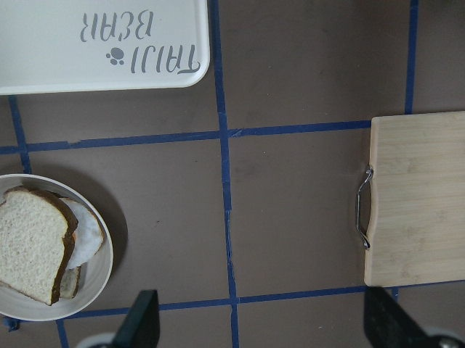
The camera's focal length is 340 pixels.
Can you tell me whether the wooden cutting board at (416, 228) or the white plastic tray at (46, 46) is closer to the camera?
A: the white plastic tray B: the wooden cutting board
A
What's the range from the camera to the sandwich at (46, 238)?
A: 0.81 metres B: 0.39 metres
B
